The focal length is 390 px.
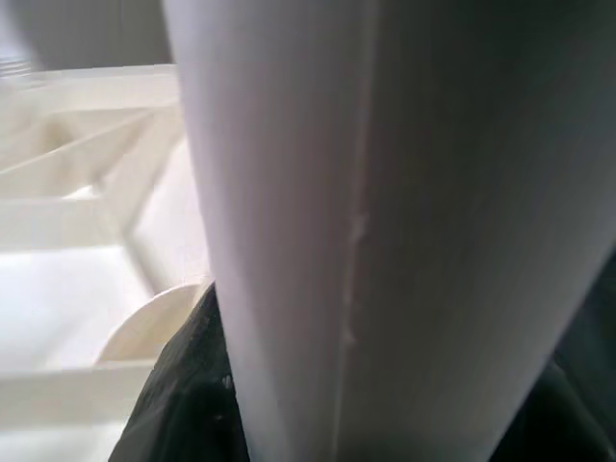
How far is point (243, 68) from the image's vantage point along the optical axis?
0.157ft

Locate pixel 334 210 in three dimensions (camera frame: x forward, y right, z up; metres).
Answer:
(0.049, 0.003, 0.002)

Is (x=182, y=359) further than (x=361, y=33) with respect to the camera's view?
Yes

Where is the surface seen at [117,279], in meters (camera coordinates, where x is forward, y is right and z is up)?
(0.222, -0.109, -0.031)

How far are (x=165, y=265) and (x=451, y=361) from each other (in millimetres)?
203

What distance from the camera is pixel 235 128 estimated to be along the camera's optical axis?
0.169 feet

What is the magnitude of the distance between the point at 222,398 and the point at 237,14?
0.05 meters

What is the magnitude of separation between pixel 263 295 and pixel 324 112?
0.03m

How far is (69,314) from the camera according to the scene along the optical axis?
203 millimetres

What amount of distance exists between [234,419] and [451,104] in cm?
5.5

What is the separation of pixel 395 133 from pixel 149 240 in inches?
9.33

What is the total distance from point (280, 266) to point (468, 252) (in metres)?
0.03

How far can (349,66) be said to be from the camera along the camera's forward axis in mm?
43

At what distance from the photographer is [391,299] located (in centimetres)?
5.3

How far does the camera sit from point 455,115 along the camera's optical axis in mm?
43

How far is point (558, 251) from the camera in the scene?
0.05 metres

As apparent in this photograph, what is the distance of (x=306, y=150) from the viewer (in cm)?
4.7

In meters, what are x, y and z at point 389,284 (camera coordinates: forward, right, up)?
(0.052, 0.011, -0.008)

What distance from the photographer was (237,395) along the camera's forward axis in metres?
0.06
